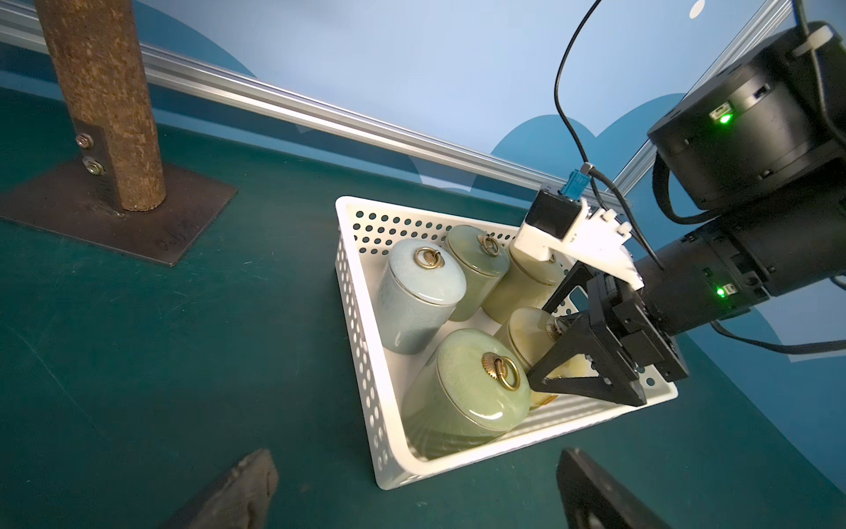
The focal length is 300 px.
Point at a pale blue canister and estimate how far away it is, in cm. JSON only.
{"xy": [421, 293], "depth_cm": 24.7}
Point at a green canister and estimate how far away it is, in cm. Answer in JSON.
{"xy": [476, 394], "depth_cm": 19.8}
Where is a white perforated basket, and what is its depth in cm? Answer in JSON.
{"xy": [361, 321], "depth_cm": 21.1}
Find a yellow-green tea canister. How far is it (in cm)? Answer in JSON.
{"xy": [526, 329], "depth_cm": 25.7}
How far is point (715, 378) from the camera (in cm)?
52.9
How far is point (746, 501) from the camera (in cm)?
36.4
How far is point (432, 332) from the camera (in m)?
0.29
